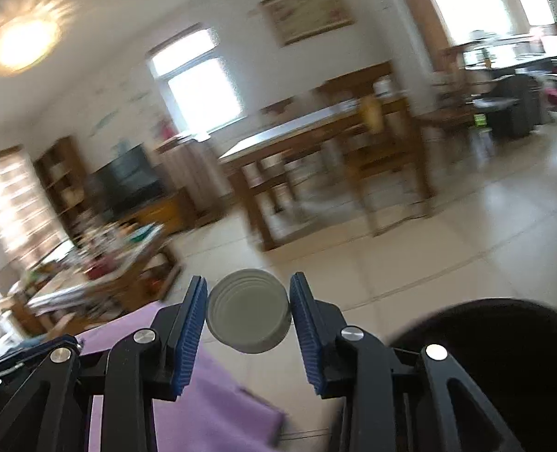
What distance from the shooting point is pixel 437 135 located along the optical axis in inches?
107.18

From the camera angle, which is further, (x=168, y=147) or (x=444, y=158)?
(x=168, y=147)

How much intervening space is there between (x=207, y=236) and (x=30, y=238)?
9.303ft

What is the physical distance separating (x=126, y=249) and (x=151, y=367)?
2271mm

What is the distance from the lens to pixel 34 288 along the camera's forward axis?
240.9 cm

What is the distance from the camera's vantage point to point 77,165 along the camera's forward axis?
11.492 ft

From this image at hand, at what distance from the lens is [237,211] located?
3.286 metres

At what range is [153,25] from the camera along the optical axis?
280.7 cm

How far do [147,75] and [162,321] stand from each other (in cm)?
398.8

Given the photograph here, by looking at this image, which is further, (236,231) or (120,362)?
(236,231)

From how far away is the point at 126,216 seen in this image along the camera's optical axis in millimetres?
3426

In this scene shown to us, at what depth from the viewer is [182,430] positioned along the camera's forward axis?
24.0cm

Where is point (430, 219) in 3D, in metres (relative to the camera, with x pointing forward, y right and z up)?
(1.656, 0.974, 0.031)

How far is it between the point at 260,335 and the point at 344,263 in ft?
5.305

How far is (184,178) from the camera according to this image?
11.076ft

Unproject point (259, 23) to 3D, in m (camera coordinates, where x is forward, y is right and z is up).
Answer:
(2.803, -0.166, 2.417)

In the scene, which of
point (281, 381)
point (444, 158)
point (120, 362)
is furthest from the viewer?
point (444, 158)
